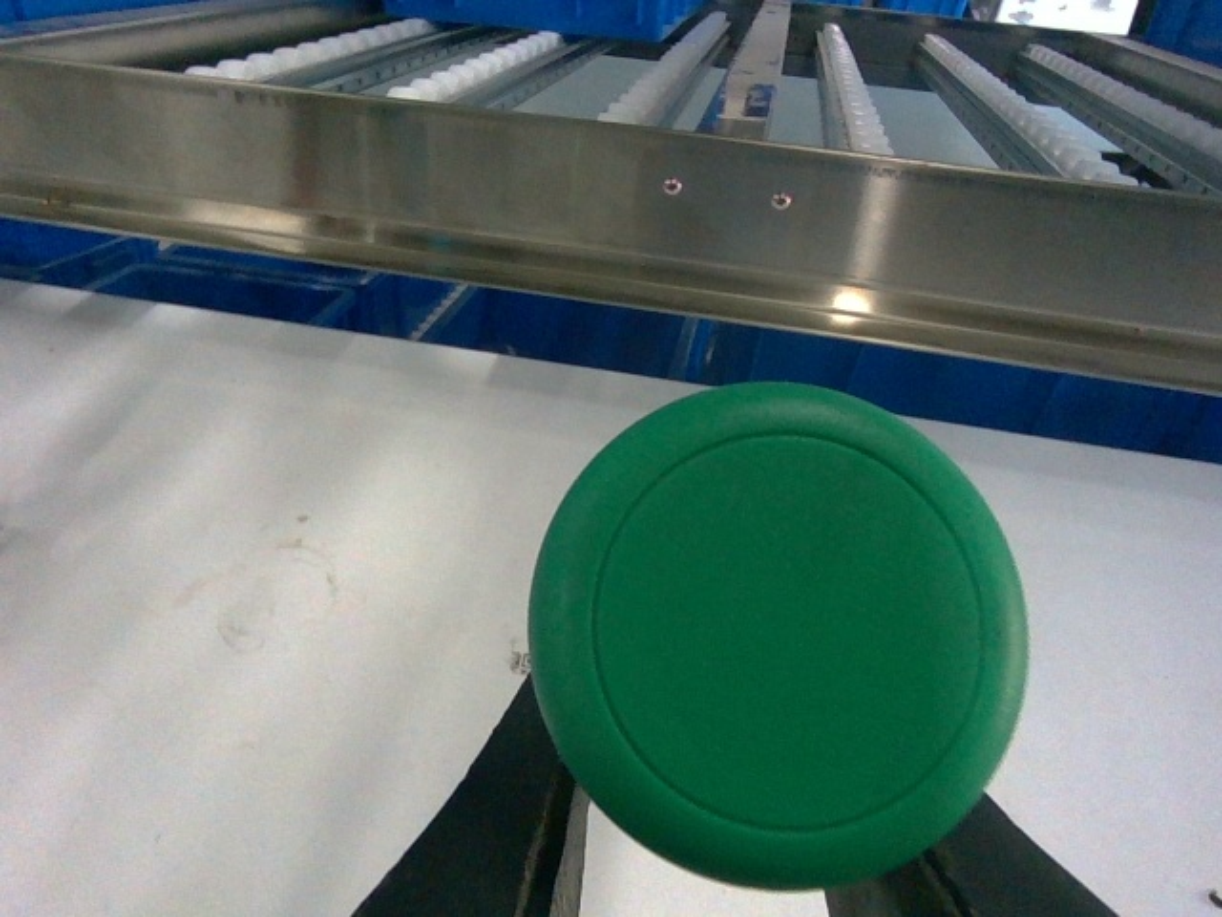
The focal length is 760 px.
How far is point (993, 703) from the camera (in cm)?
6.1
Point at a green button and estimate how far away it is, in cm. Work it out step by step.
Pixel: (779, 631)
Endpoints: (531, 649), (1026, 624)
Apparent size = sqrt((1026 - 531)^2 + (649 - 624)^2) = 496 px
Physical size ≈ 4.1 cm
Depth = focal length * physical size / apparent size = 760 * 4.1 / 496 = 6.3 cm
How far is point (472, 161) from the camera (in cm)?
40.2
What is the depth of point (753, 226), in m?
0.397
